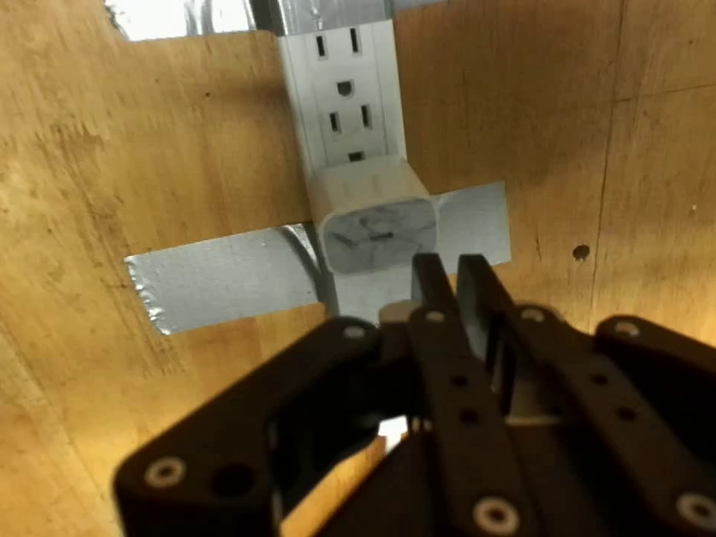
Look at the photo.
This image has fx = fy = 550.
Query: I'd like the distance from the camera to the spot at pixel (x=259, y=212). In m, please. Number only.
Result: 0.262
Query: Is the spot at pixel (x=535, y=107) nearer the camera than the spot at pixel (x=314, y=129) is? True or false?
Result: False
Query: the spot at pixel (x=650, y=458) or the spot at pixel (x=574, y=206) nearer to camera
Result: spot at pixel (x=650, y=458)
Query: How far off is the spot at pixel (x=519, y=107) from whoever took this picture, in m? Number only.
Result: 0.257
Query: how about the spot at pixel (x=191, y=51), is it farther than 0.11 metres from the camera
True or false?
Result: True
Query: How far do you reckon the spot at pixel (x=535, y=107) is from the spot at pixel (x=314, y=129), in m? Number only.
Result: 0.110
